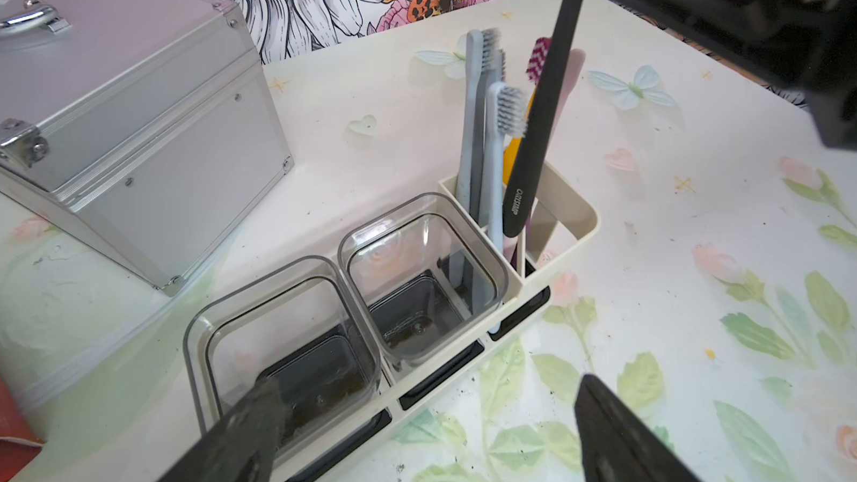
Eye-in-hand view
How far apart are the fingertips and the black toothbrush @ <535, 118> in centimetres? Round it. Answer: 11
